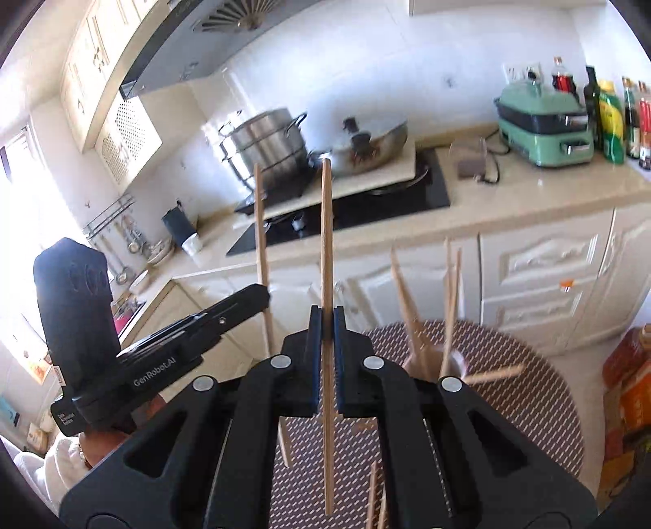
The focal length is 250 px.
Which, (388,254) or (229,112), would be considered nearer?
(388,254)

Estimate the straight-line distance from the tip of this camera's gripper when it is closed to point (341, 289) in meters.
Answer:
0.575

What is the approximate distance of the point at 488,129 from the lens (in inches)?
28.32

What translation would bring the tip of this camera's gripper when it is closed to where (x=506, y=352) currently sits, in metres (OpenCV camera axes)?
(0.280, 0.122, 0.167)

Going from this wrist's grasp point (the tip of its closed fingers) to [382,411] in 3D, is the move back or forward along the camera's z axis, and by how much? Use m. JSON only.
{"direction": "back", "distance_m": 0.070}

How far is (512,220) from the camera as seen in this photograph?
1.324 ft

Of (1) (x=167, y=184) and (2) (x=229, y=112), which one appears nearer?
(2) (x=229, y=112)

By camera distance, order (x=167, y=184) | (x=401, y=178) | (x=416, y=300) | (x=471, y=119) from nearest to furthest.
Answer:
(x=401, y=178)
(x=416, y=300)
(x=471, y=119)
(x=167, y=184)

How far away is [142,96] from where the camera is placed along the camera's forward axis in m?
0.730

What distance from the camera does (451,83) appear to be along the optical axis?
684 mm

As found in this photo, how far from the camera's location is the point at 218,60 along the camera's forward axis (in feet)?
2.583

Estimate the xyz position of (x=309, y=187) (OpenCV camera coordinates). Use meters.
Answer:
(-0.054, -0.204, 0.780)

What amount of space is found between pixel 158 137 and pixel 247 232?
615 millimetres

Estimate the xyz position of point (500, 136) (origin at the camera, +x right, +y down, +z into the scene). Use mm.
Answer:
(616, -410, 665)

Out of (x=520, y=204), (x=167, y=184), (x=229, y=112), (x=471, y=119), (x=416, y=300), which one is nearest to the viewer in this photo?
(x=520, y=204)

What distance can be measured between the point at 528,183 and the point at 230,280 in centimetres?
96.3

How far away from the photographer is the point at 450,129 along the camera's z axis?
806 millimetres

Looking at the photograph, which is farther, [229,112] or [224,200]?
[224,200]

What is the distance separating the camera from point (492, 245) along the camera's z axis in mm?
462

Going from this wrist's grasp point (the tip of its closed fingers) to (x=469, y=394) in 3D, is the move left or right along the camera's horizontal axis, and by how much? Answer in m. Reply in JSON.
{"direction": "right", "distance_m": 0.042}

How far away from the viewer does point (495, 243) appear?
0.457 meters

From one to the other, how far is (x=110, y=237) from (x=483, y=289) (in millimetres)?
1879

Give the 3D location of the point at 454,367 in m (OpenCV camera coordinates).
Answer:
(0.148, 0.134, 0.242)

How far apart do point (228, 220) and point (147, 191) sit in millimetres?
766

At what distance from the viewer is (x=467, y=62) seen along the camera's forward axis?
0.602 metres

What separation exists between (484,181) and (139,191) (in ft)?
6.101

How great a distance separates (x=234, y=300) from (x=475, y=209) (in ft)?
1.660
